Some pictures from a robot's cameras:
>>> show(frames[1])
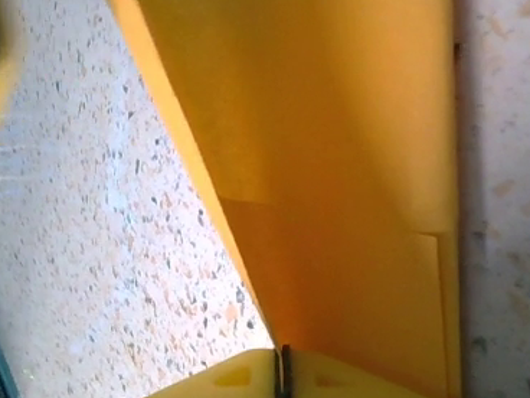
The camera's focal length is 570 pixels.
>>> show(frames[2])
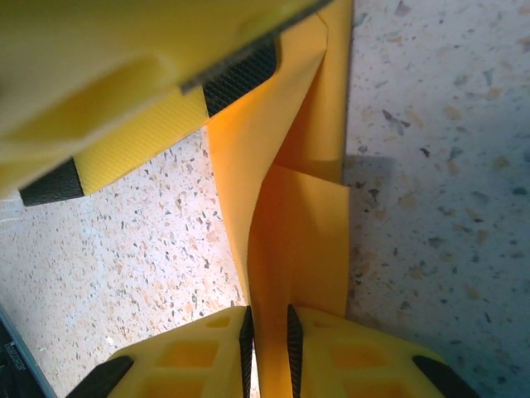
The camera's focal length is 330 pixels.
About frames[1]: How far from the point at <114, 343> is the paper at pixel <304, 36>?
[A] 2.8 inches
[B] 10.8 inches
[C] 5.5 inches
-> C
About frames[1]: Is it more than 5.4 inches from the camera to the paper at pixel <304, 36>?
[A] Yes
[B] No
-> B
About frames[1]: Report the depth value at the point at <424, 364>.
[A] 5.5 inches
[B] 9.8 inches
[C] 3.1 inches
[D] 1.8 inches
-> C
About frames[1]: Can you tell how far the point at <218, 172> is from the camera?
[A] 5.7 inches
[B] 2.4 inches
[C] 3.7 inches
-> C
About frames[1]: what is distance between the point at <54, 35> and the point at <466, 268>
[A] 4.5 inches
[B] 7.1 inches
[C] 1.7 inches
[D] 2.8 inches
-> B
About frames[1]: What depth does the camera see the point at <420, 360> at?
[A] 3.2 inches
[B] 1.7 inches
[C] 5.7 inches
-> A
